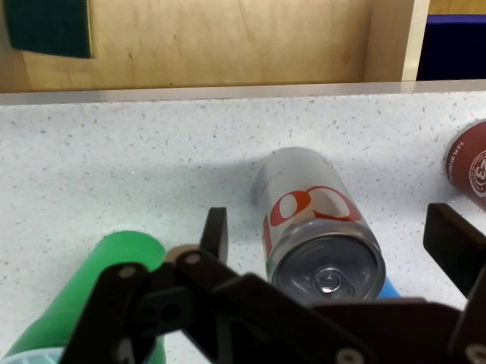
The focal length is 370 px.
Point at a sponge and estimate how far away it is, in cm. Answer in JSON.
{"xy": [48, 23], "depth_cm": 34.2}
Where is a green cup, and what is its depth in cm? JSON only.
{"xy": [124, 246], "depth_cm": 26.3}
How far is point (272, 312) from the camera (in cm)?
8.6
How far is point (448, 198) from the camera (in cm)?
28.6
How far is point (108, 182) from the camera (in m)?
0.260
